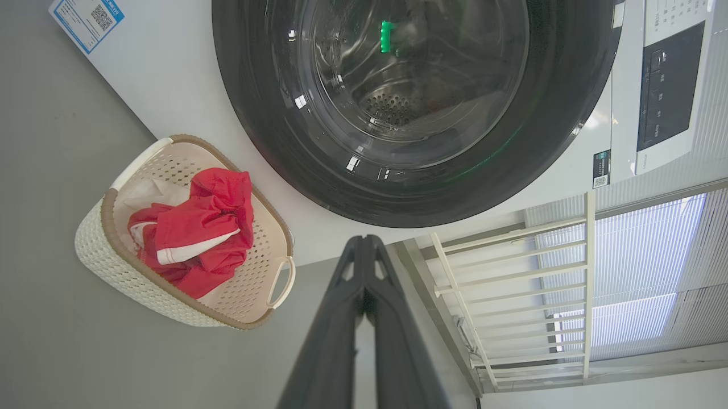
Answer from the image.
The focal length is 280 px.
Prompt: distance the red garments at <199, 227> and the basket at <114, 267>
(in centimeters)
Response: 10.1 cm

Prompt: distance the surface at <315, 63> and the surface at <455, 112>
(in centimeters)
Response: 21.4 cm

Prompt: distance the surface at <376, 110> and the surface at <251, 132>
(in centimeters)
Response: 19.0 cm

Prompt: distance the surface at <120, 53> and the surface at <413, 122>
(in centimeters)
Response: 45.2 cm

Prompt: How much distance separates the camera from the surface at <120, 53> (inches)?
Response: 15.4 in

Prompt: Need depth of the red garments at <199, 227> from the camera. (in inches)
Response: 13.8 in

